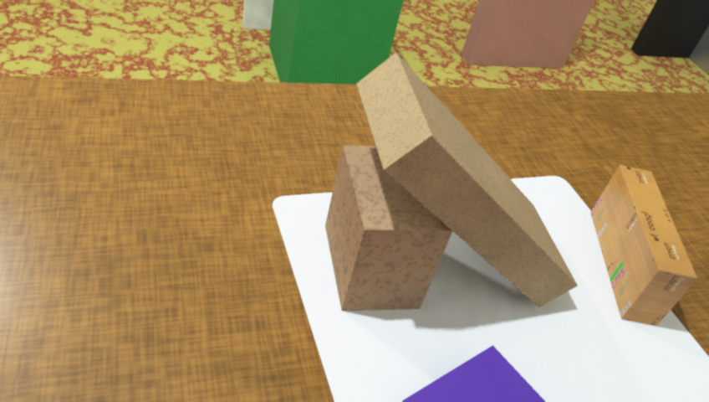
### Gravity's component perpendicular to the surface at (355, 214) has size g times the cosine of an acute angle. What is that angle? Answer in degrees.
89°

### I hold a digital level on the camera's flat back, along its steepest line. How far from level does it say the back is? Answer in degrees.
49°

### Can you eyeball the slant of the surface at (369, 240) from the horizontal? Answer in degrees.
90°

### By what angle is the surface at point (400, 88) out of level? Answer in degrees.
50°

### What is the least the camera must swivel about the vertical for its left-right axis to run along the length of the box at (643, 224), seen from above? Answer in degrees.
85°

